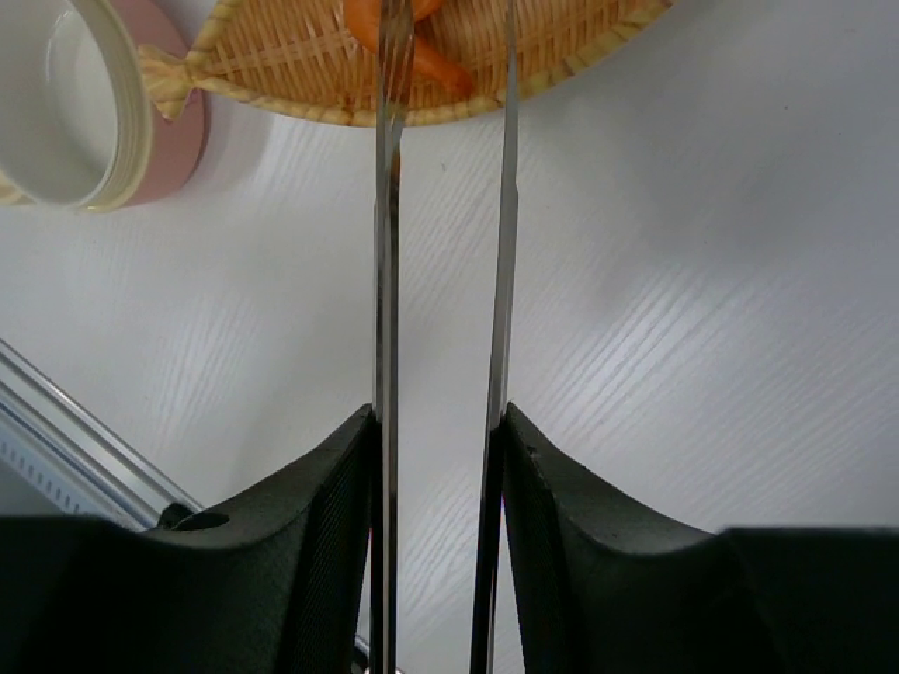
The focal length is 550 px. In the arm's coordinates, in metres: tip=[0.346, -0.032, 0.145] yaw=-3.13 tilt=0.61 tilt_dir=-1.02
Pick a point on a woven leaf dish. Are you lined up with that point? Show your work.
Woven leaf dish: pixel (285, 56)
Going straight down, the gripper lands at: (532, 293)
Gap right in the image ~ -0.114 m
Gap up in the image ~ 0.105 m
Image right, in the arm's axes = (cos(yaw), sin(yaw)) = (cos(-3.13), sin(-3.13)) = (-1.000, -0.012)
Image up, in the arm's axes = (-sin(yaw), cos(yaw)) = (0.012, -1.000)
Move = gap right * image right + gap up * image up = -0.114 * (-1.000, -0.012) + 0.105 * (0.012, -1.000) = (0.115, -0.104) m
Target = tip + move = (0.346, -0.032) + (0.115, -0.104) = (0.461, -0.136) m
Length of the move = sqrt(0.115**2 + (-0.104)**2) = 0.155 m
Lined up (within 0.02 m)? 0.155 >= 0.02, so no
